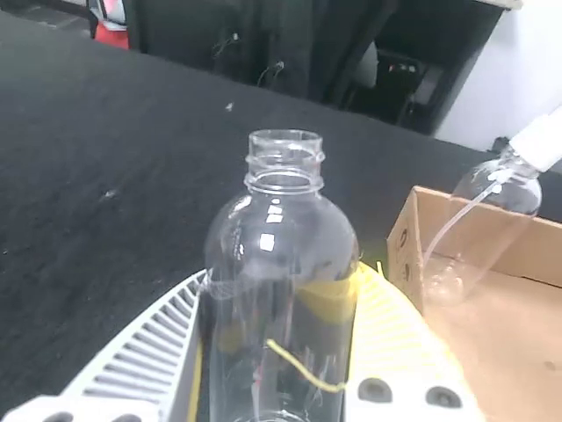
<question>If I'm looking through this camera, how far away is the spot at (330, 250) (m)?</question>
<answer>Approximately 0.104 m</answer>
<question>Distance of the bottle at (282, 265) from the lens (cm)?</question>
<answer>Approximately 10.0 cm</answer>
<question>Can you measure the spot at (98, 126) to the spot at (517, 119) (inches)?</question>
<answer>Approximately 59.8 in</answer>
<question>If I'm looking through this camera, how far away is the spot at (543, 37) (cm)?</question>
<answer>Approximately 127.3 cm</answer>
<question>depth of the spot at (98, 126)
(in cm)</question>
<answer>Approximately 33.7 cm</answer>
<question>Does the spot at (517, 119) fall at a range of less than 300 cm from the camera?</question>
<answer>Yep</answer>
